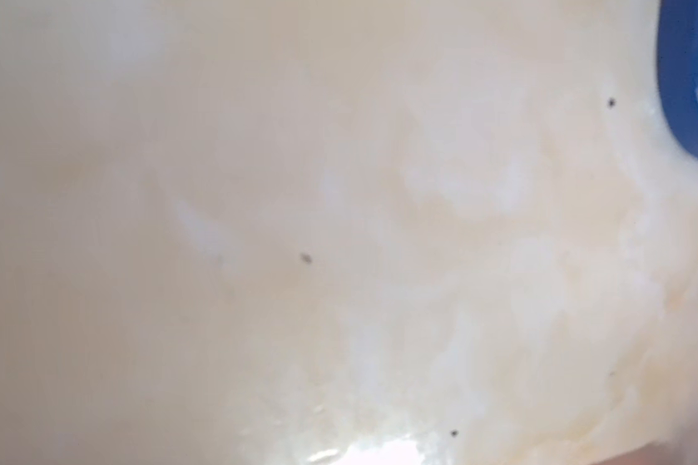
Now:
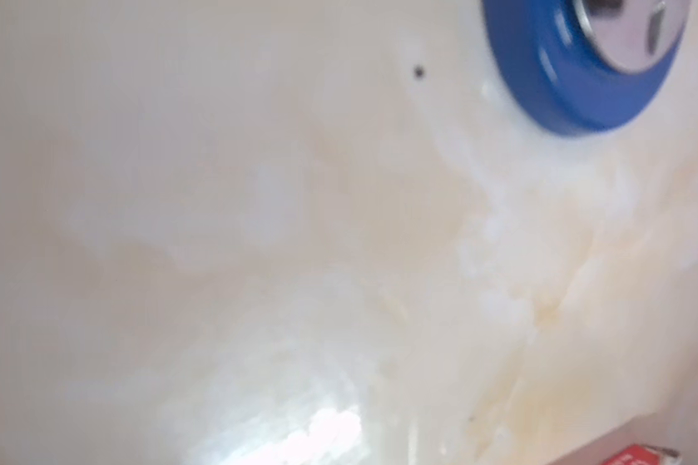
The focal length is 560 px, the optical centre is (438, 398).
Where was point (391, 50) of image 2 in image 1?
[594, 84]
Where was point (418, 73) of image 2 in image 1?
[611, 103]
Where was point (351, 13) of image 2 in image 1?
[576, 59]
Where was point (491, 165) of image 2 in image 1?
[648, 175]
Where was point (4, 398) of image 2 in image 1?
[351, 286]
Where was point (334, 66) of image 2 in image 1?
[562, 93]
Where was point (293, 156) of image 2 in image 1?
[529, 151]
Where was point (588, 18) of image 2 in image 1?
out of view
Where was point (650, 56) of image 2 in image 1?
out of view
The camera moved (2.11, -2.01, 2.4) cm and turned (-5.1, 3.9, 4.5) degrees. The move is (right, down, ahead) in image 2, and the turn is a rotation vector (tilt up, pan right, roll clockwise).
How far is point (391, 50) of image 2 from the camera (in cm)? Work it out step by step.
In image 1: (594, 84)
Lens distortion: small, but non-square pixels can throw off triangulation
Estimated depth ≈ 6.5 cm
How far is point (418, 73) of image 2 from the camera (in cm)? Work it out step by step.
In image 1: (611, 103)
Lens distortion: small, but non-square pixels can throw off triangulation
Estimated depth ≈ 6.7 cm
